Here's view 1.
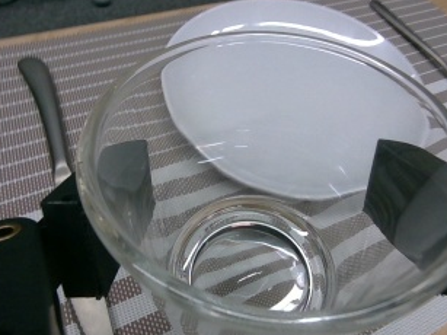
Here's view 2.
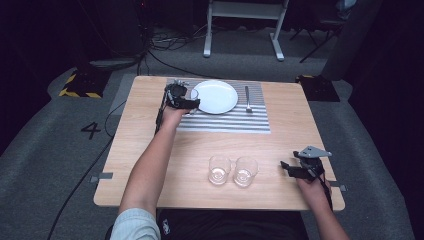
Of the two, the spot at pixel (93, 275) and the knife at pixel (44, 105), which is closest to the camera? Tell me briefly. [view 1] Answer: the spot at pixel (93, 275)
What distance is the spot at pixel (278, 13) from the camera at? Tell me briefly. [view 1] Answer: About 11.2 inches from the camera.
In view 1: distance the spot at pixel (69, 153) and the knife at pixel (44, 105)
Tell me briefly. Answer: 1.7 inches or so.
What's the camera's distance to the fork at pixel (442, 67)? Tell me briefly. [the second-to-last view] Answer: Somewhere near 11.0 inches.
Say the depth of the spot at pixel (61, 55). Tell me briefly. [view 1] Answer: 10.1 inches, roughly.
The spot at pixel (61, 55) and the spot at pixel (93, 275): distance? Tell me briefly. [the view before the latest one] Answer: Estimated: 9.1 inches.
